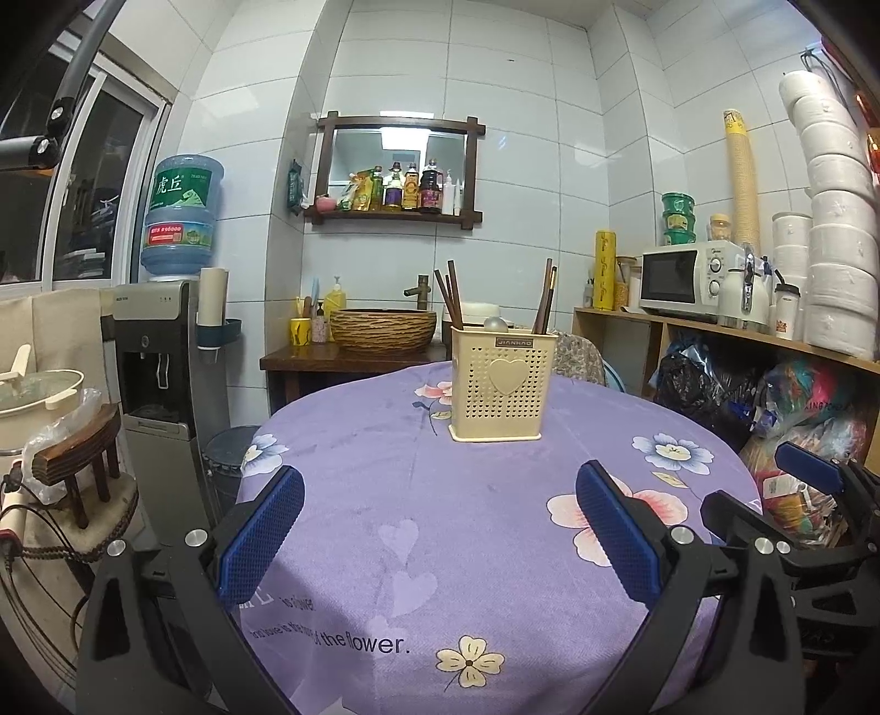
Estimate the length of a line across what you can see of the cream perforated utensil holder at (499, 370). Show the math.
Actual span ≈ 13.6 cm
Edges: (452, 384), (548, 387)
Span in the image = √((548 - 452)² + (387 - 384)²) = 96 px
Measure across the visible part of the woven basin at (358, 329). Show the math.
Actual span ≈ 13.5 cm
Edges: (383, 309), (383, 352)
Span in the image = 352 - 309 = 43 px
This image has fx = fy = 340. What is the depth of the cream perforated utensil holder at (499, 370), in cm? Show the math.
Distance from the camera = focal length × actual span / span in the image = 340 × 13.6 / 96 = 48.2 cm
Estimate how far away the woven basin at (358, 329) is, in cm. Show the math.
Distance from the camera = focal length × actual span / span in the image = 340 × 13.5 / 43 = 106.7 cm
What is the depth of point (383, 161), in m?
1.318
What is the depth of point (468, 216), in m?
1.350
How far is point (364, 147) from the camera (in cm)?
129.0
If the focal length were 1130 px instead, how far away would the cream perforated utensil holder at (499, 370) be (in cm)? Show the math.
Distance from the camera = focal length × actual span / span in the image = 1130 × 13.6 / 96 = 160.1 cm
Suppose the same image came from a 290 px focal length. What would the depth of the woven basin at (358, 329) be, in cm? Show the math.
Distance from the camera = focal length × actual span / span in the image = 290 × 13.5 / 43 = 91.0 cm
